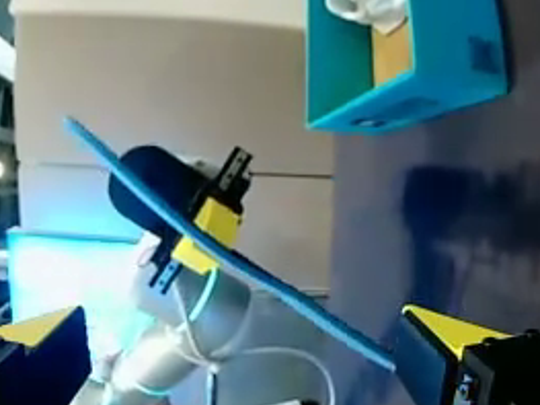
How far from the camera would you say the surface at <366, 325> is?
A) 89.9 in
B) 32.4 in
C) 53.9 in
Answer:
B
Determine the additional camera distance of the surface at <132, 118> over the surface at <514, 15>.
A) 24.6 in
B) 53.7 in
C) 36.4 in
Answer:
B
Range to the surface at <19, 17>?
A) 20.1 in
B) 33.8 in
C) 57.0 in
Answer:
C
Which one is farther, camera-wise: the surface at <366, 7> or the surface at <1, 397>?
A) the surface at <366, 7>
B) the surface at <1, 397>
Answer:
A
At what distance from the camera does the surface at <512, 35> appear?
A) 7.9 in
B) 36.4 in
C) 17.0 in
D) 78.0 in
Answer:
C
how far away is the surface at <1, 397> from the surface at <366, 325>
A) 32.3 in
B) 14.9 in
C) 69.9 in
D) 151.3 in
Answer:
A
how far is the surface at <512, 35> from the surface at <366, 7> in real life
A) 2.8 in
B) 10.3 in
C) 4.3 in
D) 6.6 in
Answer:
B
